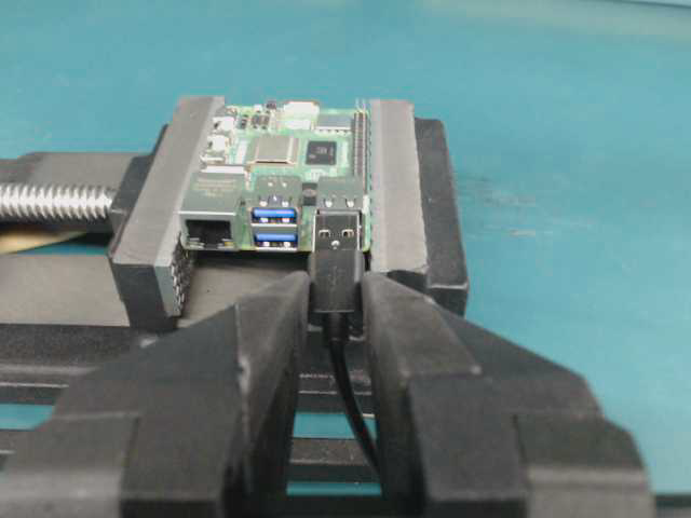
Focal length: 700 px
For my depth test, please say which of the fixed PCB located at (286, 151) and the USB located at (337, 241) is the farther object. fixed PCB
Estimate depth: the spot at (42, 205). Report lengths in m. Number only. 0.245
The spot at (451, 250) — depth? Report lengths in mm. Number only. 217
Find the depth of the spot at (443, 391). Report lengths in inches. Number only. 3.2
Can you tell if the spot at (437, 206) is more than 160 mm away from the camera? Yes.
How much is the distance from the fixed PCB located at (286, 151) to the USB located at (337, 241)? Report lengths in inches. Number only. 3.1
